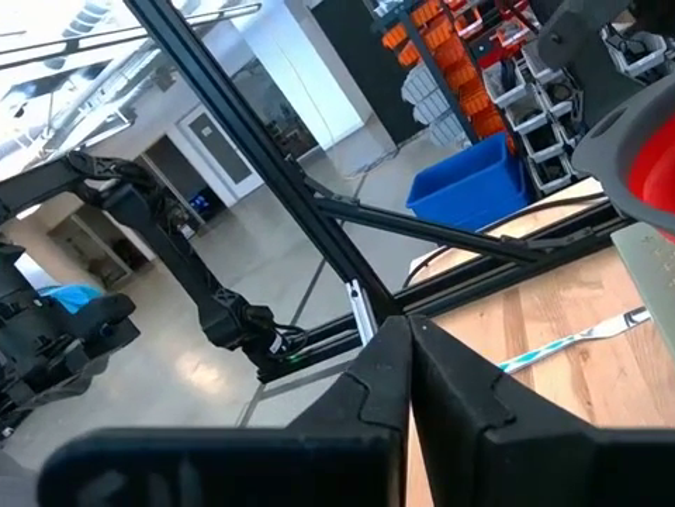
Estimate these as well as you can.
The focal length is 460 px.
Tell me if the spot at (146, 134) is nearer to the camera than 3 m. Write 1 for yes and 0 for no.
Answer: 0
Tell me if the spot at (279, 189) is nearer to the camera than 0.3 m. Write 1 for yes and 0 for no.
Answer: 0
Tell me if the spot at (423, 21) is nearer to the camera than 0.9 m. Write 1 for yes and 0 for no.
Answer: 0
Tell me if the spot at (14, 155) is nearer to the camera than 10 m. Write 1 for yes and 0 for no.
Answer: 1
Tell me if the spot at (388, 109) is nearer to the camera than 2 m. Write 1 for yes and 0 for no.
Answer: 0
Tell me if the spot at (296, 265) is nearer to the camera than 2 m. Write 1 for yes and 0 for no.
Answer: 0
